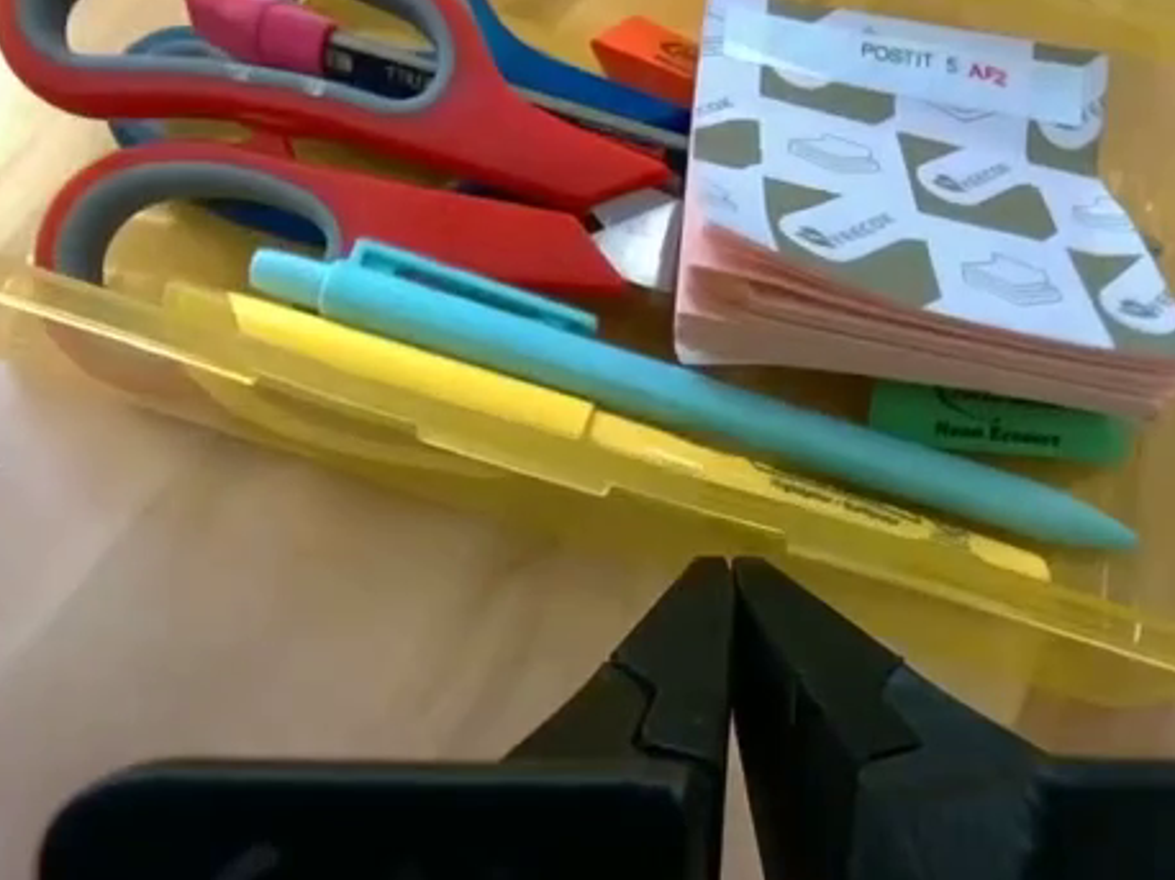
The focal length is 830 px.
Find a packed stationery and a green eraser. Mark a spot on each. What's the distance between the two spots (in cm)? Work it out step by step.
Packed stationery: pixel (914, 245), depth ≈ 13.6 cm
Green eraser: pixel (965, 422), depth ≈ 14.3 cm
Difference across the image ≈ 3.1 cm
Depth difference = 14.3 − 13.6 = 0.7 cm
Distance = √(difference across the image² + depth difference²) = √(3.1² + 0.7²) = 3.2 cm
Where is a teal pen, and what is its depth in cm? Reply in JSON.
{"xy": [401, 296], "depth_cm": 12.7}
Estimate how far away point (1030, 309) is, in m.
0.133
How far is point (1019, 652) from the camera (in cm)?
13.5
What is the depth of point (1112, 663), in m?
0.131
